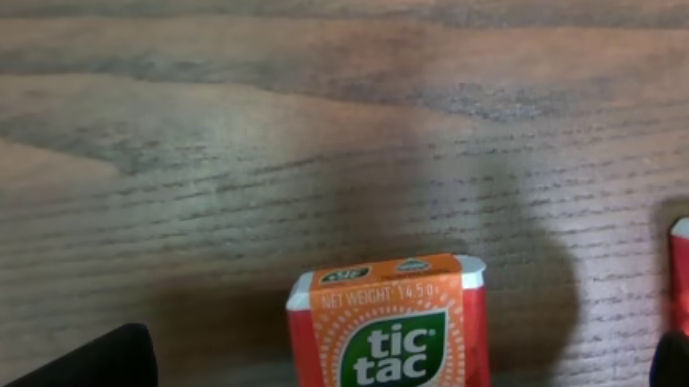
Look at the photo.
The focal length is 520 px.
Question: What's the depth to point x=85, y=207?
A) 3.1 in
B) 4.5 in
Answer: B)

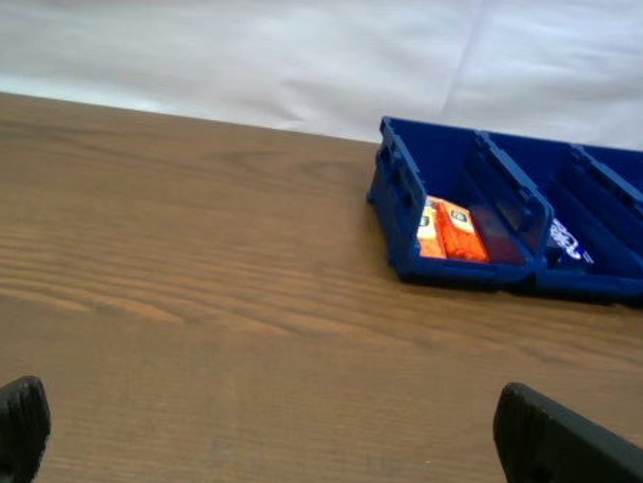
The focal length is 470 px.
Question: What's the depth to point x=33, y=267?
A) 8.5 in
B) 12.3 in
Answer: B)

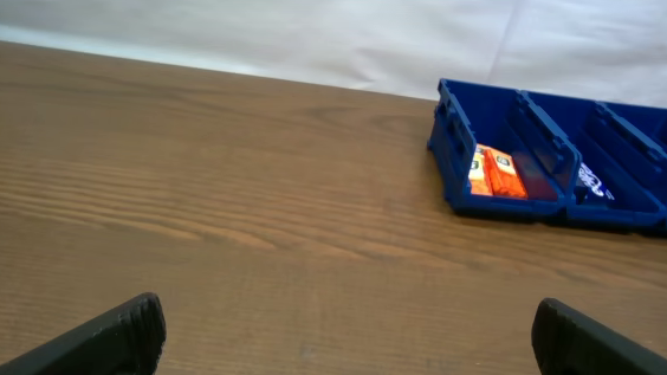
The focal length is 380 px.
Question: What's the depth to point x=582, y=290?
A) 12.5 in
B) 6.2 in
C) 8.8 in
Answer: A)

